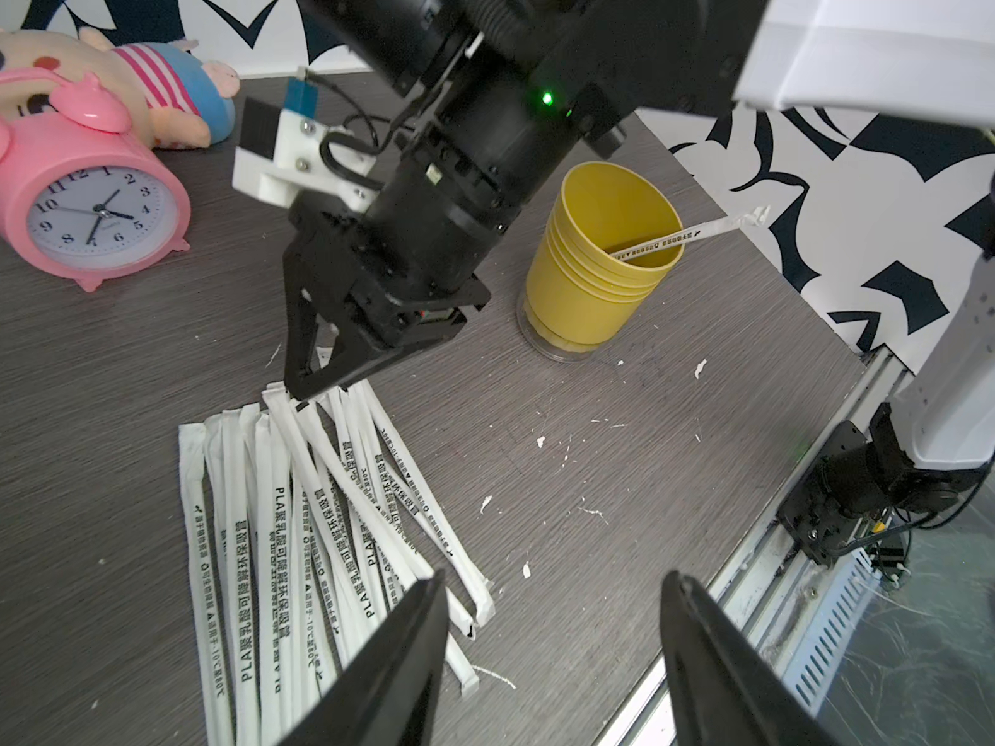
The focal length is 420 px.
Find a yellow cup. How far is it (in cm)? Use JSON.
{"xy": [584, 292], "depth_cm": 36.0}
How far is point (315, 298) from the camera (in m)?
0.20
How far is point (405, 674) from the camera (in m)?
0.07
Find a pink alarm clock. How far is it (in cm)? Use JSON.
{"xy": [75, 193], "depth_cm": 28.6}
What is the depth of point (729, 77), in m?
0.15
